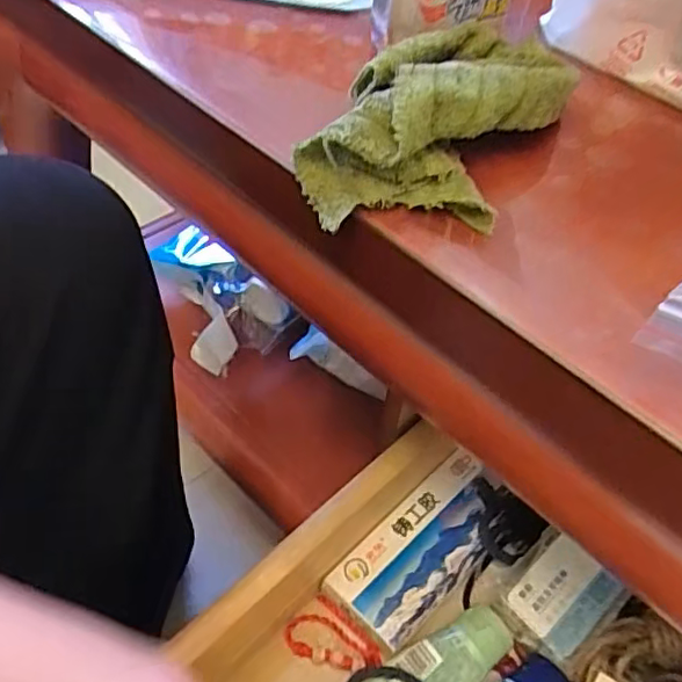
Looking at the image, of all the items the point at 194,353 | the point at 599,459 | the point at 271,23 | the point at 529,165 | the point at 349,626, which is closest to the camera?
the point at 599,459

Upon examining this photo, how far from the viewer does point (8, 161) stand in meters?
0.317

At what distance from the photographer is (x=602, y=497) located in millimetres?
285

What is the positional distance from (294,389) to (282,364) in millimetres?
26

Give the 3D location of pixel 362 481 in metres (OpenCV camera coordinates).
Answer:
(0.013, 0.086, 0.418)

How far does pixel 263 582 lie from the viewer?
1.216ft

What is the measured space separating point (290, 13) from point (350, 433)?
35.9 cm

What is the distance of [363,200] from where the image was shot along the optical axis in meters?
0.284

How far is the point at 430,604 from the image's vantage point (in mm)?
431

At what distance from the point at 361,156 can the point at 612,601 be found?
0.317m

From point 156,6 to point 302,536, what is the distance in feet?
1.062

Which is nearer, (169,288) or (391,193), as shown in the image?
(391,193)

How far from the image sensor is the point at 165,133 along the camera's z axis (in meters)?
0.402

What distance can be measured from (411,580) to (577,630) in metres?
0.103

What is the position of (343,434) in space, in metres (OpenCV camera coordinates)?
(0.003, 0.086, 0.627)

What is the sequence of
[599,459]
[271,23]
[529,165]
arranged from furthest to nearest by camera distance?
[271,23]
[529,165]
[599,459]

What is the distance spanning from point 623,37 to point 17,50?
0.412m

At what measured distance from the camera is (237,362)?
64.1 centimetres

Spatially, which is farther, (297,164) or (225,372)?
(225,372)

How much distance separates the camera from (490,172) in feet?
1.084

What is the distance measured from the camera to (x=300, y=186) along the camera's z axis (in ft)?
0.970

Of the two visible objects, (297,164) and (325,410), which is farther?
(325,410)

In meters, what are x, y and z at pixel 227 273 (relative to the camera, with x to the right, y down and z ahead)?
(-0.108, -0.065, 0.651)
